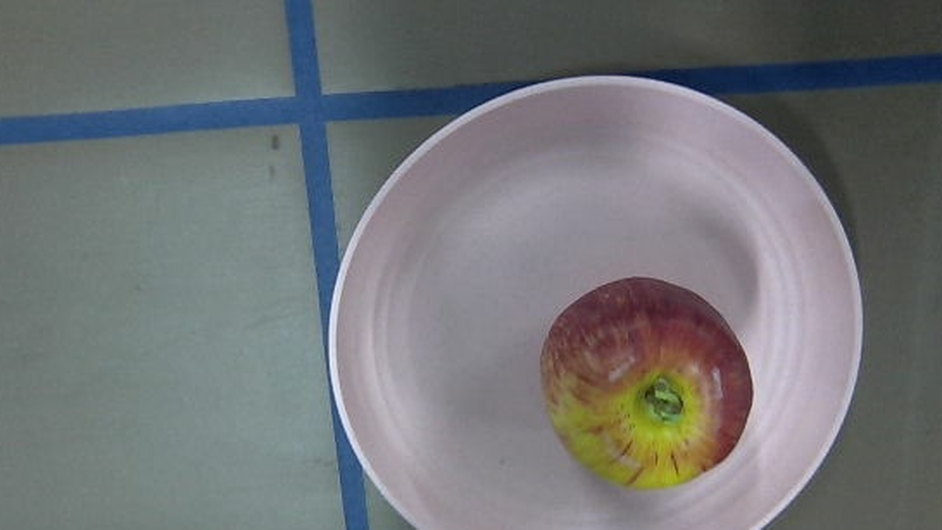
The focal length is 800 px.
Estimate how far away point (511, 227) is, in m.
0.307
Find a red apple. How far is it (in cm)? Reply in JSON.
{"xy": [649, 384], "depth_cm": 25.6}
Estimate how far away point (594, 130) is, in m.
0.290
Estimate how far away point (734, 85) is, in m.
0.297
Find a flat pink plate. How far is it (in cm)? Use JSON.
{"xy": [437, 316], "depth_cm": 31.7}
